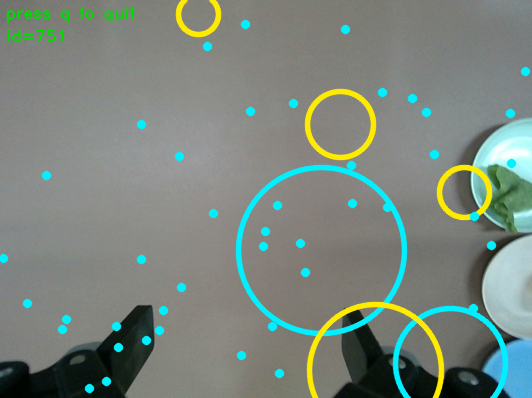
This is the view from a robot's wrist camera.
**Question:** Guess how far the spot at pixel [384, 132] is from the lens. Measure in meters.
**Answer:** 0.585 metres

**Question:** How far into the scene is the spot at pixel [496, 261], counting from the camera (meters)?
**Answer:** 0.575 metres

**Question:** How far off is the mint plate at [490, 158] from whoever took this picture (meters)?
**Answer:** 0.574 metres

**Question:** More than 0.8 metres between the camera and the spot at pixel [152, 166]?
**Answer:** no

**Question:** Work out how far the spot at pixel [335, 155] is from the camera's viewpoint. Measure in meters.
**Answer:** 0.592 metres

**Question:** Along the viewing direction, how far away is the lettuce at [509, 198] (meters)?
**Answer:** 0.568 metres

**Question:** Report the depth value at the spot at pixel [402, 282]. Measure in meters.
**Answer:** 0.606 metres

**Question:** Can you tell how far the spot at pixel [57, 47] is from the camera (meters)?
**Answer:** 0.598 metres

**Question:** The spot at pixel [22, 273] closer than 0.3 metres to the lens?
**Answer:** no

